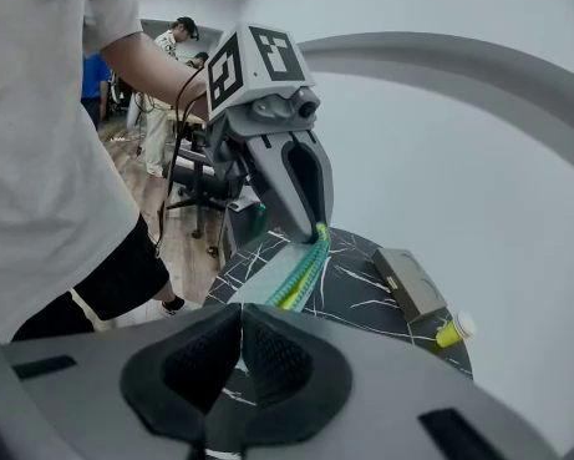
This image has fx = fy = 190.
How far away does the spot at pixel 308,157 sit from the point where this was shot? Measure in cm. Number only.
18.3

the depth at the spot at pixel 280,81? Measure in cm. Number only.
12.4

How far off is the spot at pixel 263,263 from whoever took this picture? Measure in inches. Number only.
17.8

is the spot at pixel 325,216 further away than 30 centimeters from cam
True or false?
false

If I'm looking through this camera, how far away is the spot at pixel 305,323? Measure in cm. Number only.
9.1

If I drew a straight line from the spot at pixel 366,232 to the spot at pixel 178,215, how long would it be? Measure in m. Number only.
1.444

